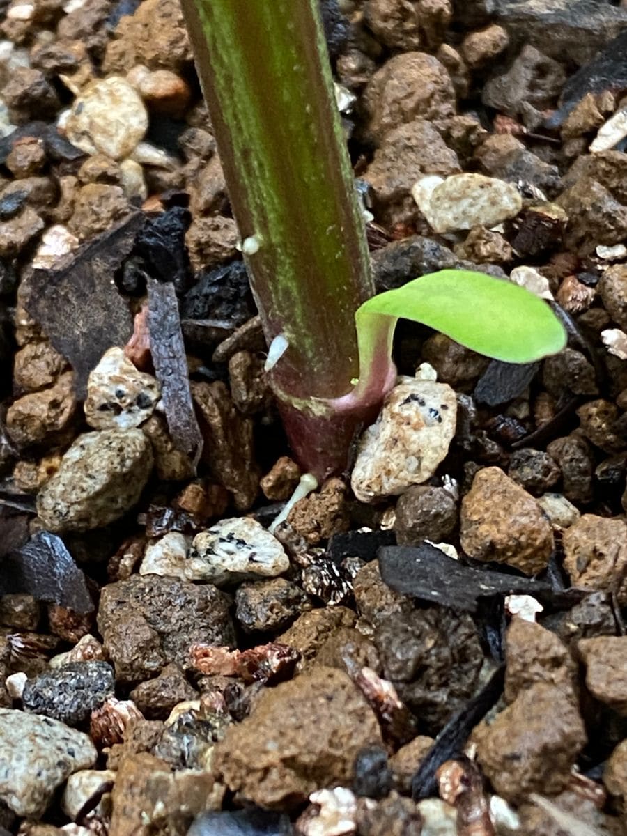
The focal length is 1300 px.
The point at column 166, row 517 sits 13 cm from the camera.
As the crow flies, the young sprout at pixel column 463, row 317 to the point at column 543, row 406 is 3 cm.
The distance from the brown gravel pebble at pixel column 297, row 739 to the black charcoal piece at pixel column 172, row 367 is 5 cm.
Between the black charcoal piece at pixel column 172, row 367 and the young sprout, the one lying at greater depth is the black charcoal piece.
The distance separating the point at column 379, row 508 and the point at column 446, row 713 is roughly 3 cm.
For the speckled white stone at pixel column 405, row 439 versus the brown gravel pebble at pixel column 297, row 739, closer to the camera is the brown gravel pebble.
